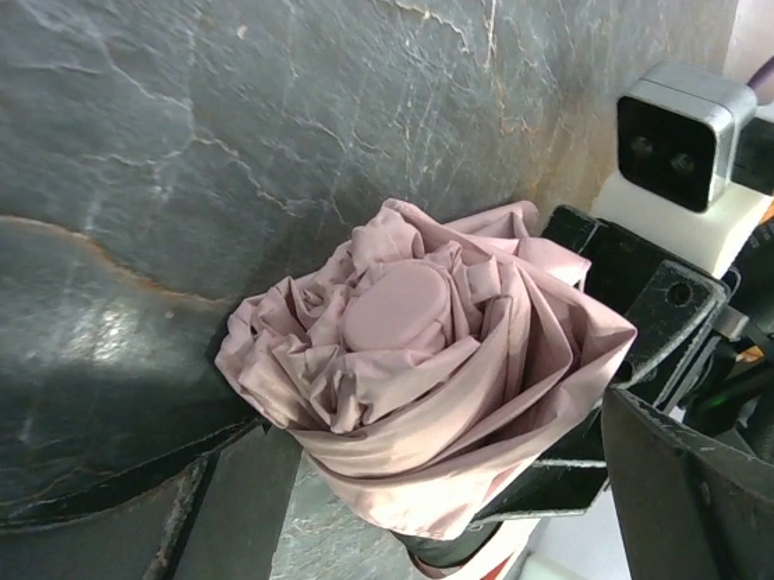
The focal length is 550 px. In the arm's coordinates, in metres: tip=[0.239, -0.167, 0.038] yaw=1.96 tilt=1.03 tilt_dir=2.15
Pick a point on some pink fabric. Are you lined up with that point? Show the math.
Pink fabric: at (428, 361)
Spot straight below the gripper: (447, 408)
Offset right in the image ≈ -0.018 m
Offset up in the image ≈ 0.037 m
Image right, in the arm's axes = (cos(yaw), sin(yaw)) = (cos(1.96), sin(1.96)) = (-0.379, 0.925)
Image up, in the arm's axes = (-sin(yaw), cos(yaw)) = (-0.925, -0.379)
Move = offset right × image right + offset up × image up = -0.018 × (-0.379, 0.925) + 0.037 × (-0.925, -0.379) = (-0.027, -0.031) m
Goal = tip + move = (0.239, -0.167) + (-0.027, -0.031) = (0.212, -0.198) m
Length of the move = √((-0.027)² + (-0.031)²) = 0.041 m
Lined up (within 0.02 m)? 0.041 ≥ 0.02, so no
